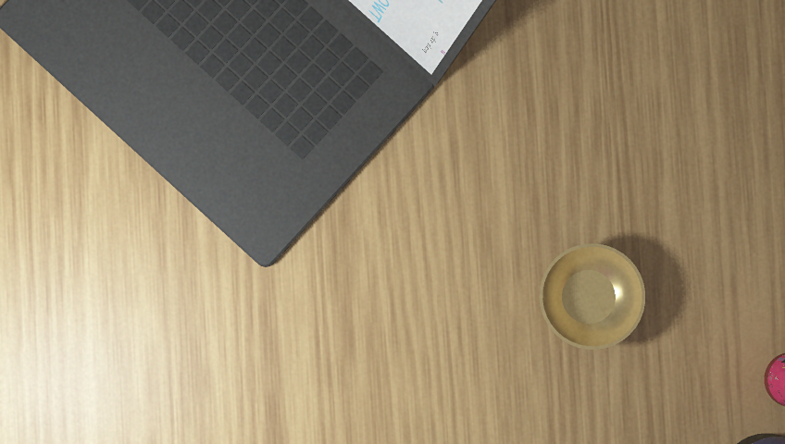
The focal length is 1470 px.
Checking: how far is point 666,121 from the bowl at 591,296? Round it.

around 18 cm

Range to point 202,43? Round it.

around 137 cm

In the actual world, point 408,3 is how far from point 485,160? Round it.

around 17 cm

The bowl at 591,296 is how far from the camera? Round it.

around 136 cm

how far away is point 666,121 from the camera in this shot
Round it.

around 138 cm

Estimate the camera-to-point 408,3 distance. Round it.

around 132 cm

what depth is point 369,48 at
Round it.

around 137 cm

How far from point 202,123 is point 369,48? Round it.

around 17 cm

